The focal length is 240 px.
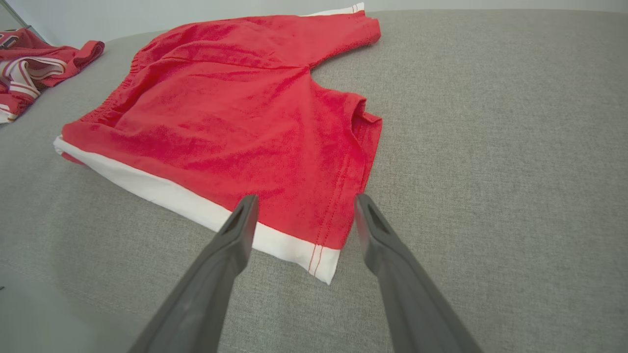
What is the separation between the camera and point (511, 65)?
22.9 centimetres

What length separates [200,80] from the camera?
0.26m

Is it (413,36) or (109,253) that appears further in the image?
(413,36)

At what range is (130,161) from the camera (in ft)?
0.68

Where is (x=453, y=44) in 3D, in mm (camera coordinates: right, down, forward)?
(156, -145, 261)

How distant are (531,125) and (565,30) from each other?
0.20 meters

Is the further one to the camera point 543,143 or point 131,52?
point 131,52

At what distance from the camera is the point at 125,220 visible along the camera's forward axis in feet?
0.67

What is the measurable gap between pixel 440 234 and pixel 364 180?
62mm

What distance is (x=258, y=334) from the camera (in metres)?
0.15

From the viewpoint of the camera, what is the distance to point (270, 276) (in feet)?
0.54

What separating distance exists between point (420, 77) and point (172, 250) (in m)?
0.27

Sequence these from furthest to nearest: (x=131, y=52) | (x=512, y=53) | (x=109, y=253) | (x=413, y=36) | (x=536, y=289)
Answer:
(x=131, y=52), (x=413, y=36), (x=512, y=53), (x=109, y=253), (x=536, y=289)

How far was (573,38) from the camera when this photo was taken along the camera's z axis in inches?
9.96

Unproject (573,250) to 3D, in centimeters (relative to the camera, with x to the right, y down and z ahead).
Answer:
(15.9, 4.6, 13.8)

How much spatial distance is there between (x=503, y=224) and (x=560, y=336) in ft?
0.21

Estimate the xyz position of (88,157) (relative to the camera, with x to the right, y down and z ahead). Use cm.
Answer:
(-19.6, -1.5, 20.4)

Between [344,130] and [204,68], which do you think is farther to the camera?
[204,68]

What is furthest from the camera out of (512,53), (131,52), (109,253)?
(131,52)

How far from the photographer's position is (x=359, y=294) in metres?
0.15

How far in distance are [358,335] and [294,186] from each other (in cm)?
10.7

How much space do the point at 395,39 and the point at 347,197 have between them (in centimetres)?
22.0

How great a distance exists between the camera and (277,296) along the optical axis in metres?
0.16
